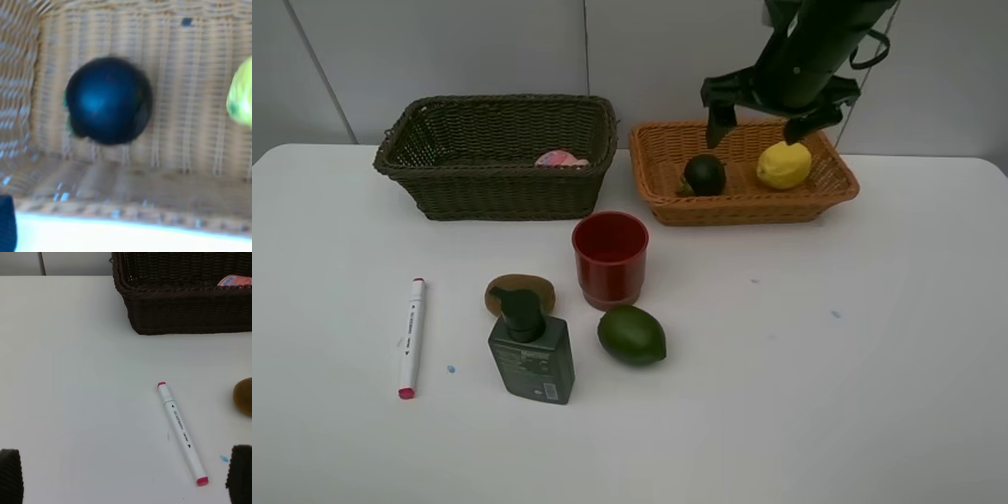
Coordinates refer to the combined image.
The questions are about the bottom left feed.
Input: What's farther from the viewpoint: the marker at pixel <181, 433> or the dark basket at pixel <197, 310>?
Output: The dark basket
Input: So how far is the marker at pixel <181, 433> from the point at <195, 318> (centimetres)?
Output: Approximately 20.9 centimetres
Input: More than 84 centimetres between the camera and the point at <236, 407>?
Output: No
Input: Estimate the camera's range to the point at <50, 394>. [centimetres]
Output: Approximately 46.2 centimetres
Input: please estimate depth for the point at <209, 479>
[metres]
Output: Approximately 0.383 metres
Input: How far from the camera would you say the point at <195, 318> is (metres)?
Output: Approximately 0.526 metres
